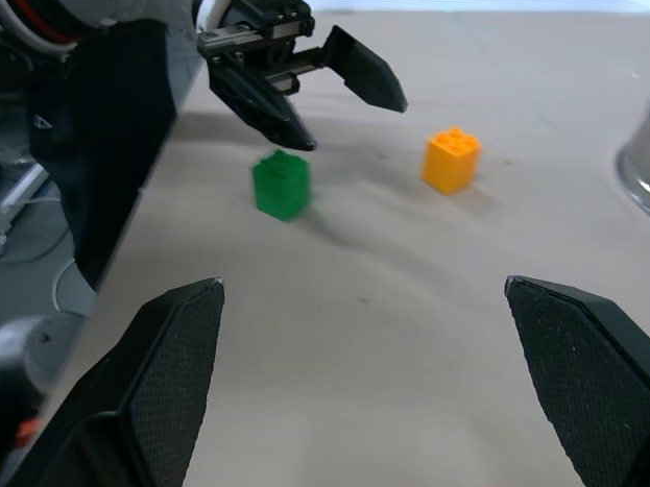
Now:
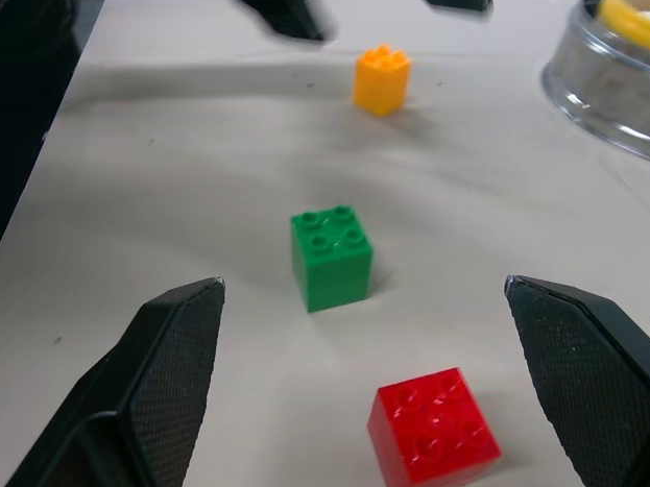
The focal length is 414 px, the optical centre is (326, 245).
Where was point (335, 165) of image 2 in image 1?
[400, 241]
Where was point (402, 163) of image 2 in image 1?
[465, 245]
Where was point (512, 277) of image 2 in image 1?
on the gripper
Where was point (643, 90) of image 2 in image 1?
out of view
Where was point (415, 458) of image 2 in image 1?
out of view
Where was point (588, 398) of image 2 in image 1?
on the gripper
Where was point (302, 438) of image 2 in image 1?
out of view
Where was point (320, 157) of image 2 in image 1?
[387, 232]
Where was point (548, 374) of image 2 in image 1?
on the gripper
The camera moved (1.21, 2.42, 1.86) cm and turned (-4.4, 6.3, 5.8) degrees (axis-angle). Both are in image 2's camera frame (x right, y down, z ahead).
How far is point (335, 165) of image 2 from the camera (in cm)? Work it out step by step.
Same point in image 1: (400, 241)
Lens distortion: small
Corrected for the turn = (400, 241) rotated by (4.4, -6.3, -5.8) degrees = (352, 204)
Parallax in y = 204 − 165 = 39 px
Pixels from centre = 204 − 245 = -41 px
Depth = (focal length × move down − pixels from centre × move ahead) / parallax = (414 × 2.42 − (-41) × 1.86) / 39 = (1001.88 − (-76.26)) / 39 = 1078.14 / 39 = 27.6 cm
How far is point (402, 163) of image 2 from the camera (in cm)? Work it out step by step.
Same point in image 1: (465, 245)
Lens distortion: small
Corrected for the turn = (465, 245) rotated by (4.4, -6.3, -5.8) degrees = (414, 202)
Parallax in y = 202 − 163 = 39 px
Pixels from centre = 202 − 245 = -43 px
Depth = (focal length × move down − pixels from centre × move ahead) / parallax = (414 × 2.42 − (-43) × 1.86) / 39 = (1001.88 − (-79.98)) / 39 = 1081.86 / 39 = 27.7 cm
